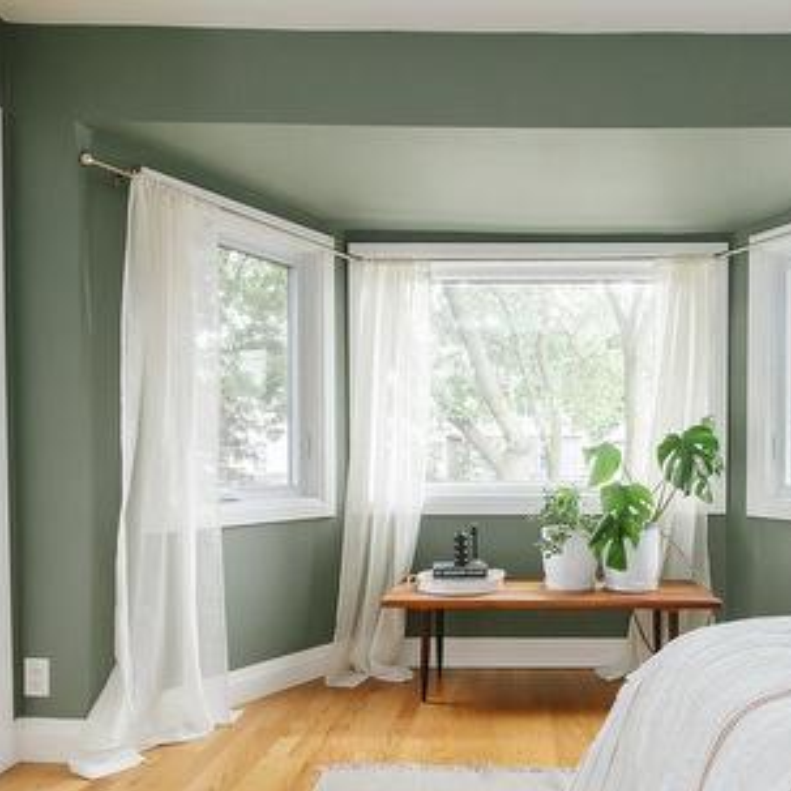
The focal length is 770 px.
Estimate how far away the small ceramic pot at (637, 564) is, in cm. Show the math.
Edges: (652, 525), (652, 591)
True size ≈ 28.2 cm
Size in pixels = 591 - 525 = 66 px
Distance = focal length × true size / size in pixels = 770 × 28.2 / 66 = 329.0 cm
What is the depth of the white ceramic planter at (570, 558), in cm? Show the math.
Edges: (574, 532), (574, 592)
True size ≈ 25.8 cm
Size in pixels = 592 - 532 = 60 px
Distance = focal length × true size / size in pixels = 770 × 25.8 / 60 = 331.1 cm
